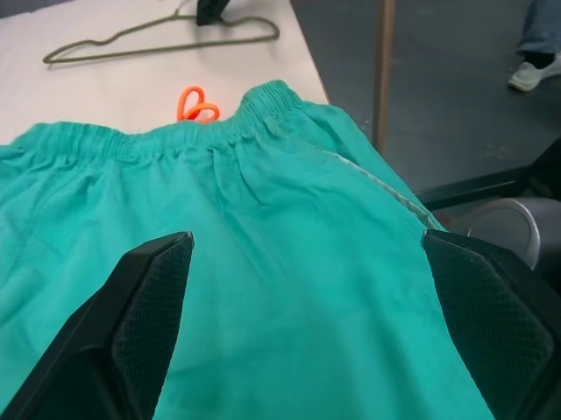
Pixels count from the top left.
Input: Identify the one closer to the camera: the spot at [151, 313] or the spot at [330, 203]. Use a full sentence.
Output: The spot at [151, 313] and the spot at [330, 203] differ in depth, and the closer of them is the spot at [151, 313].
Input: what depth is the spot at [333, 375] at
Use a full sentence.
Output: The range from the camera to the spot at [333, 375] is 14.6 centimetres.
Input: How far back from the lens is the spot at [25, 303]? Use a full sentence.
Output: From the viewpoint of this photo, the spot at [25, 303] is 18.5 centimetres away.
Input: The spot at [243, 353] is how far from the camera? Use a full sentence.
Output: The camera is separated from the spot at [243, 353] by 15.5 centimetres.
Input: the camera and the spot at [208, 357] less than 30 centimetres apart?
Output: yes
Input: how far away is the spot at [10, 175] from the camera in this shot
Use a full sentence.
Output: The spot at [10, 175] is at a depth of 24.7 centimetres.
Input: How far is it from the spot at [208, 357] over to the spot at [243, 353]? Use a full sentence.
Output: The spot at [208, 357] and the spot at [243, 353] sit about 1.6 centimetres from each other.
